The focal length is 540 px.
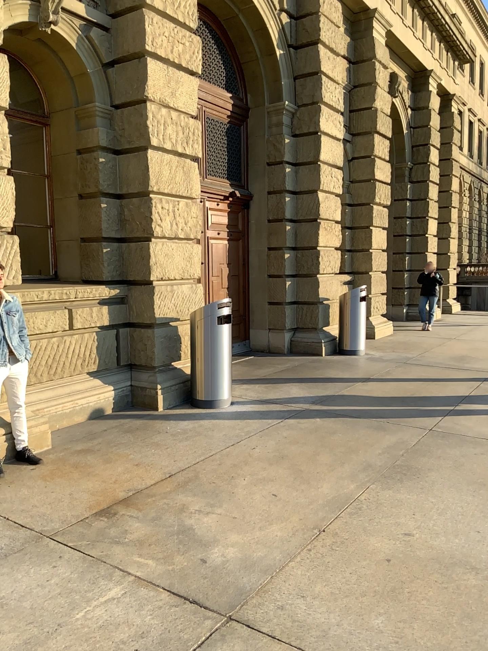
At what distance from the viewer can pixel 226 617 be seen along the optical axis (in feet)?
8.38

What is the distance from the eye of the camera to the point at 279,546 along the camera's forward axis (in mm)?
3182

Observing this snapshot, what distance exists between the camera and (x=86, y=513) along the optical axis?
11.8 ft

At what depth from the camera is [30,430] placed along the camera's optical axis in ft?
15.7

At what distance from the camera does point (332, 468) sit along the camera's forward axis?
4328 mm

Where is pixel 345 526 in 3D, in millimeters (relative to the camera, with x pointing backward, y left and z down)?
(-3412, -650, 1315)

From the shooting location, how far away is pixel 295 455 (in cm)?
463

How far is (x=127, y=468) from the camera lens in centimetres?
444

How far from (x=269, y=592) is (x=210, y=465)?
1783 millimetres

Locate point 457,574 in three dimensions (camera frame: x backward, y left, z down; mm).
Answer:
(-2910, -1157, 1382)

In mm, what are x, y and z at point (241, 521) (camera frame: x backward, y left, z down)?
(-3490, 10, 1312)

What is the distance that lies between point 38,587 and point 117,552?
1.52 feet

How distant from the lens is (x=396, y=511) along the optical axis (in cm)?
359

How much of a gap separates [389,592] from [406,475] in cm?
147

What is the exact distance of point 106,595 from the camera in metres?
2.73
